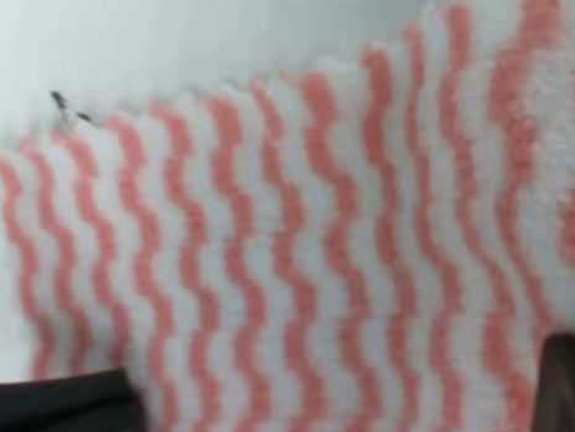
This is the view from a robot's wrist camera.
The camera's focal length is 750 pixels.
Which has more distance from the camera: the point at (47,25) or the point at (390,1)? The point at (47,25)
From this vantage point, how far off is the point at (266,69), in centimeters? 18 cm
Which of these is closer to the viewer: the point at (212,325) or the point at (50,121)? The point at (212,325)
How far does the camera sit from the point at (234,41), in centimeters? 19 cm
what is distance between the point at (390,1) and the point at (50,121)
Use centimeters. 10 cm
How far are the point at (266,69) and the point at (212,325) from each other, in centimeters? 6 cm
